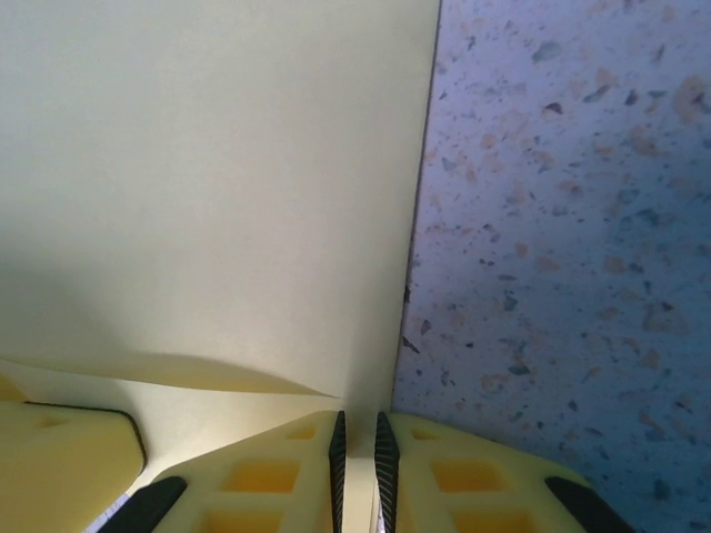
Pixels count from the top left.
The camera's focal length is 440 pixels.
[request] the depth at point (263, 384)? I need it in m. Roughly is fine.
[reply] Around 0.10 meters.
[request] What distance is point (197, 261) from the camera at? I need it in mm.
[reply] Looks like 104 millimeters.
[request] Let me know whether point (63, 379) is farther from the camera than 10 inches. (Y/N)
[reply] N
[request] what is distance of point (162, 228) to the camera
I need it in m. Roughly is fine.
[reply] Estimated at 0.11 meters.
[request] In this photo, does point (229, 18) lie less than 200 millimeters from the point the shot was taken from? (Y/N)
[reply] Y
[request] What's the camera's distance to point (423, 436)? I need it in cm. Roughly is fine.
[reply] 8 centimeters.
